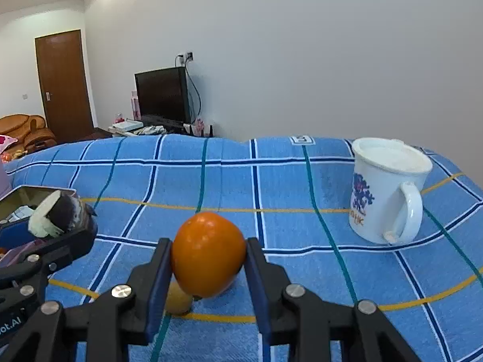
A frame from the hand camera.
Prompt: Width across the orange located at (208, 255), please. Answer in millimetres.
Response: 33 millimetres

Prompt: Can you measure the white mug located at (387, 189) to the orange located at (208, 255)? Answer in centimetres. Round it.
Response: Around 20 centimetres, point to point.

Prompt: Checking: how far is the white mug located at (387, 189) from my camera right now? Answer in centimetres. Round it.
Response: Roughly 19 centimetres.

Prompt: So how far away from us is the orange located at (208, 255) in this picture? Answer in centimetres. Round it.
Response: 10 centimetres from the camera.

